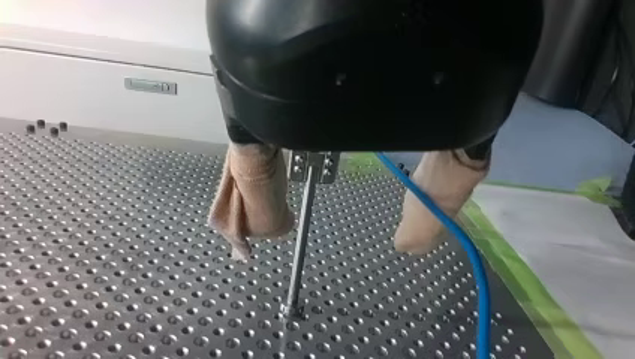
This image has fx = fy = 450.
the depth at pixel (125, 91)?
A. 214.6 centimeters
B. 106.4 centimeters
C. 151.1 centimeters
D. 304.8 centimeters
Answer:
B
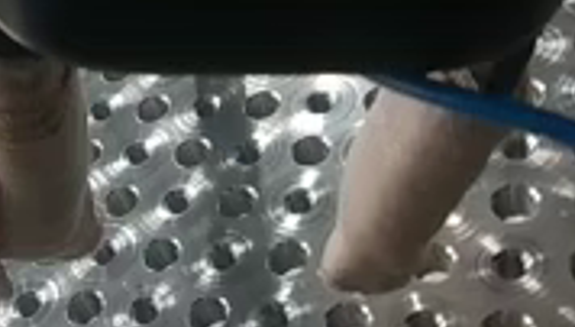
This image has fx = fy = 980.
the depth at pixel (172, 305)?
A. 30.5 centimeters
B. 19.9 centimeters
C. 13.0 centimeters
D. 46.6 centimeters
Answer:
B
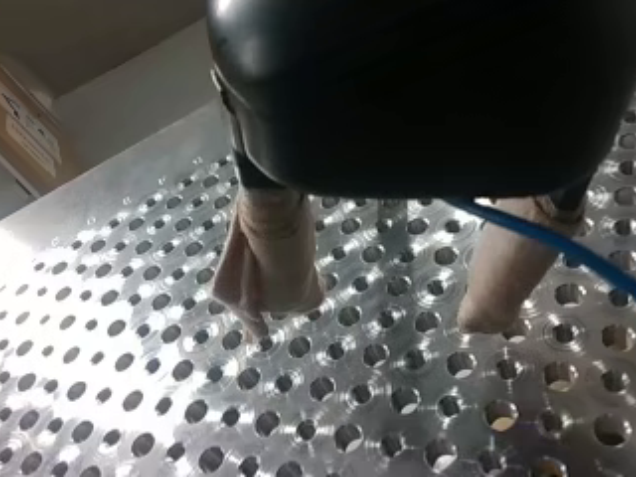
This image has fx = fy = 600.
the depth at pixel (102, 36)?
A. 133.4 centimeters
B. 227.2 centimeters
Answer:
B
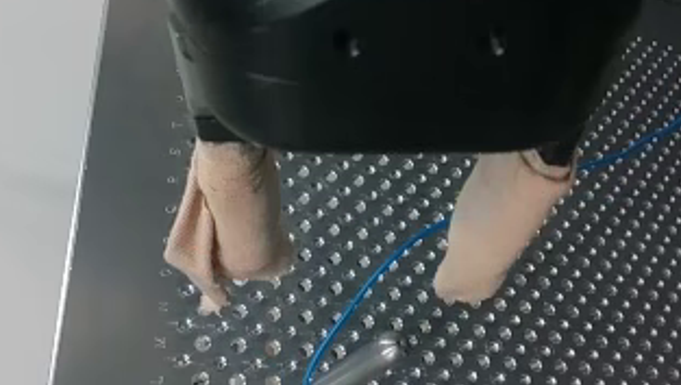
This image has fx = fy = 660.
the depth at the metal post at (331, 381)?
A. 39.2 centimeters
B. 57.5 centimeters
C. 26.8 centimeters
Answer:
C
